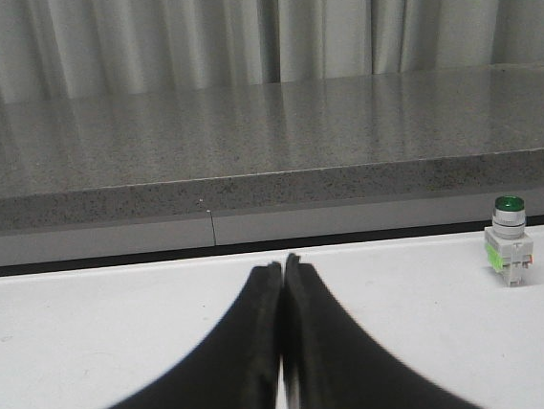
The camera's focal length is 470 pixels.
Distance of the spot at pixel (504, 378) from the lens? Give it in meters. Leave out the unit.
0.345
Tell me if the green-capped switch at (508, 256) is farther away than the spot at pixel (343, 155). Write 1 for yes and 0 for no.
0
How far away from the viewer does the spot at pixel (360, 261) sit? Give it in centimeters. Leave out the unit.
50.8
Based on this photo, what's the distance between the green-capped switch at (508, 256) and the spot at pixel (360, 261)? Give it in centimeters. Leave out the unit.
14.4
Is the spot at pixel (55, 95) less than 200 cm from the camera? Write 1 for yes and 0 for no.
1
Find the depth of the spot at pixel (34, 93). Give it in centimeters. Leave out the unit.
107.7
